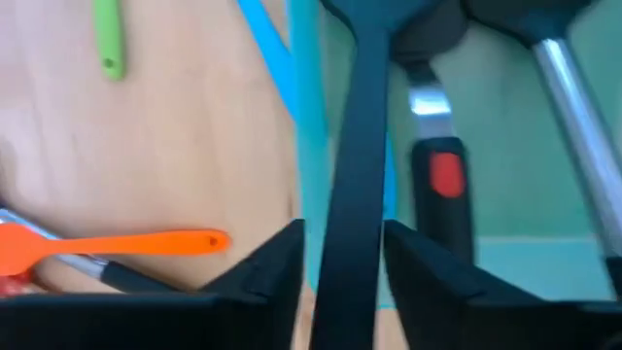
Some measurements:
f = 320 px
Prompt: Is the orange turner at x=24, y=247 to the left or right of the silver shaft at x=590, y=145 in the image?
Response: Left.

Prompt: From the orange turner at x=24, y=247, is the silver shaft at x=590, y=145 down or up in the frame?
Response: Up.

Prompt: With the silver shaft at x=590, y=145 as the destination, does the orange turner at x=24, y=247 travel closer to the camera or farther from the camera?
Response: Closer.

